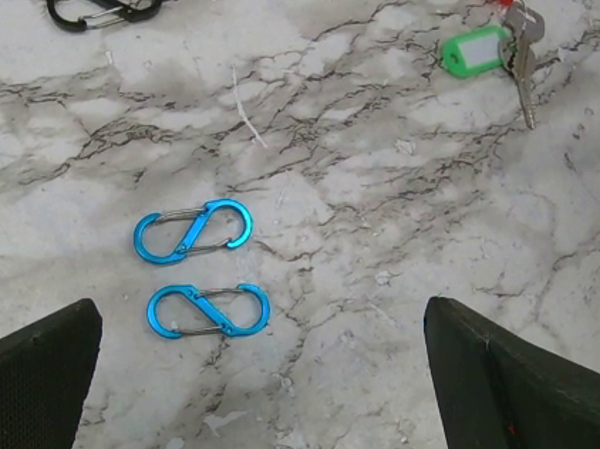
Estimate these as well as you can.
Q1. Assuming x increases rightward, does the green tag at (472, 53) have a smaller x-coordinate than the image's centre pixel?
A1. no

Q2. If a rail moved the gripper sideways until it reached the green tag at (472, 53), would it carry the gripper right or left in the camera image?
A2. right

